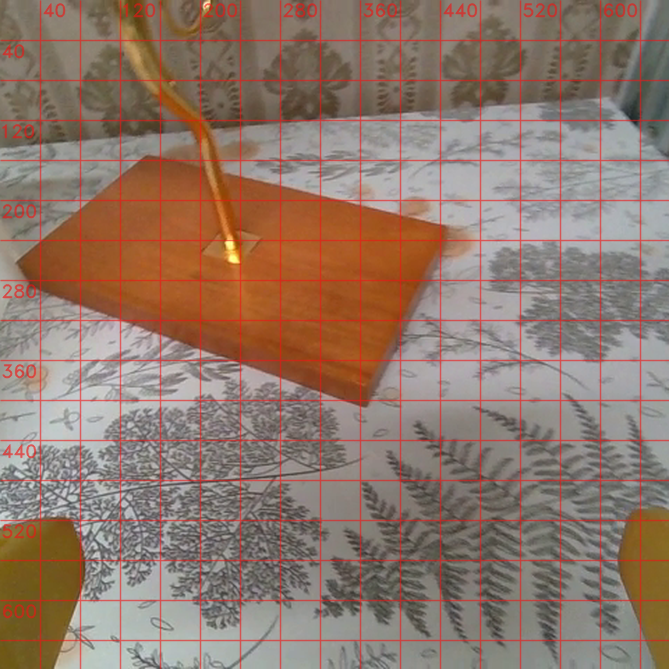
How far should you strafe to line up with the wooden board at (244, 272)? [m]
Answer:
left 0.053 m
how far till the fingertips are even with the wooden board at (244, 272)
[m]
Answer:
0.206 m
